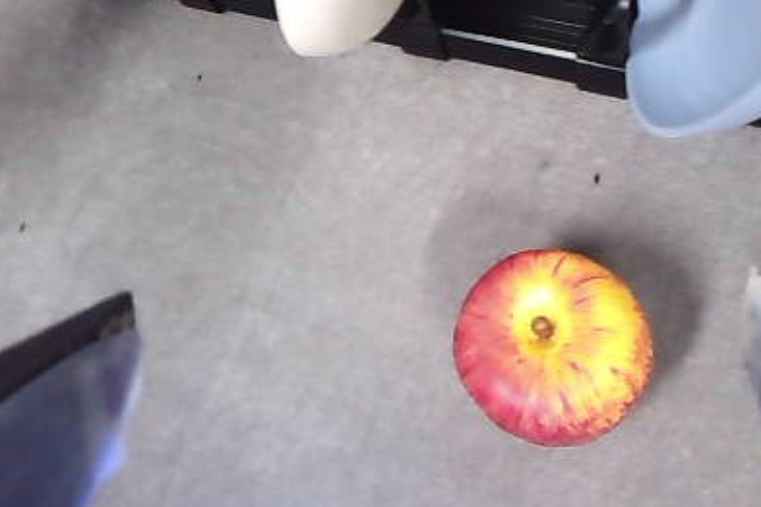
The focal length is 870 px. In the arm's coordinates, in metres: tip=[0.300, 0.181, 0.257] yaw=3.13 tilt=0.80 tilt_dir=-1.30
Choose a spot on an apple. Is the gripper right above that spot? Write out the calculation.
Apple: at (552, 345)
Going straight down, the gripper lands at: (608, 435)
Gap right in the image ≈ -0.011 m
Gap up in the image ≈ 0.026 m
Image right, in the arm's axes = (cos(yaw), sin(yaw)) = (cos(3.13), sin(3.13)) = (-1.000, 0.012)
Image up, in the arm's axes = (-sin(yaw), cos(yaw)) = (-0.012, -1.000)
Move = gap right * image right + gap up * image up = -0.011 * (-1.000, 0.012) + 0.026 * (-0.012, -1.000) = (0.011, -0.026) m
New position = tip + move = (0.300, 0.181) + (0.011, -0.026) = (0.311, 0.155) m
Length of the move = sqrt(0.011^2 + (-0.026)^2) = 0.028 m
Lined up (within 0.02 m)? 0.028 >= 0.02, so no
